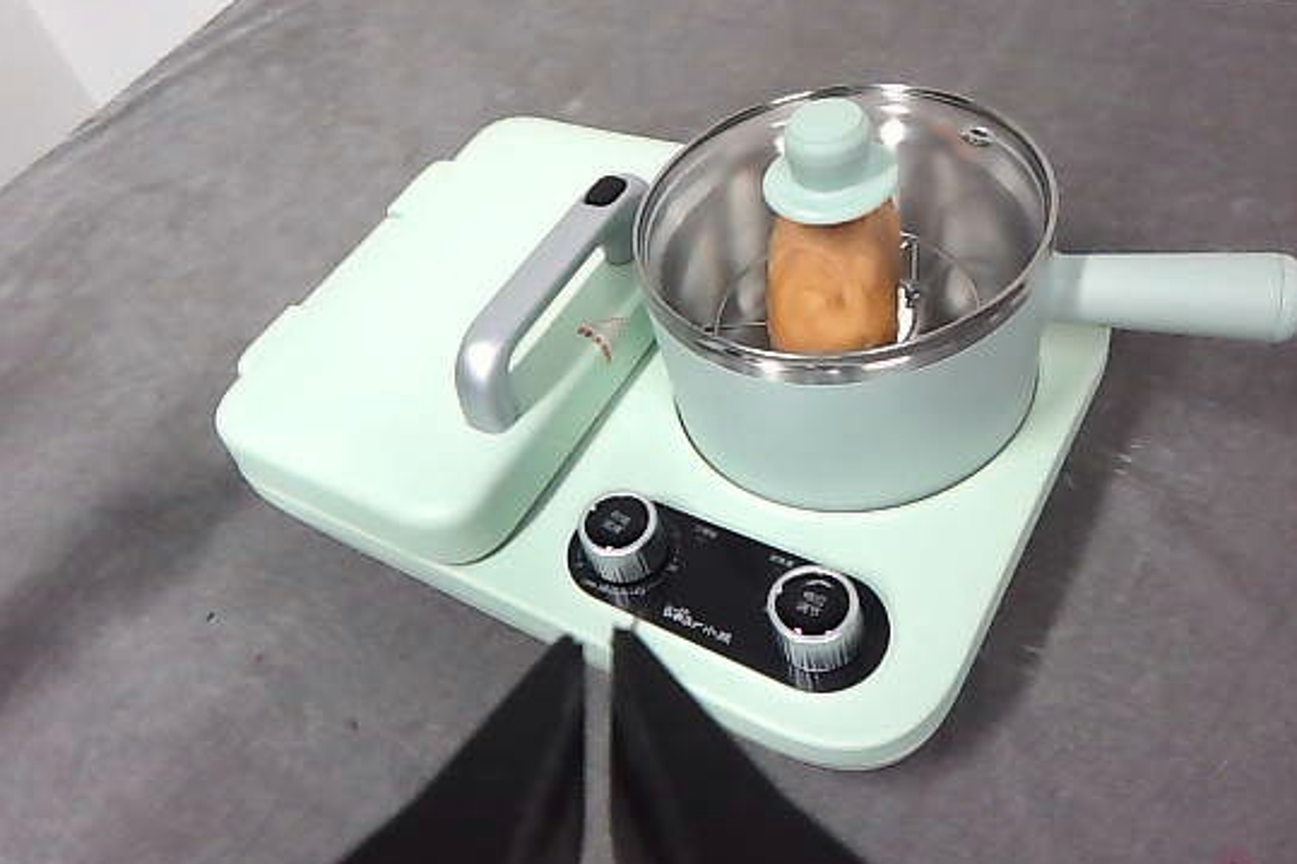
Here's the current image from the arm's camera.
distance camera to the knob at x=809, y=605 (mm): 390
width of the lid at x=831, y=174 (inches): 1.7
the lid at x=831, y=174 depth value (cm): 38.7
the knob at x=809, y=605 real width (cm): 3.2
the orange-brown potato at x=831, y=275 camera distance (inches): 15.9
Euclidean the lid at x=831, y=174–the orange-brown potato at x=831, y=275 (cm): 3.8
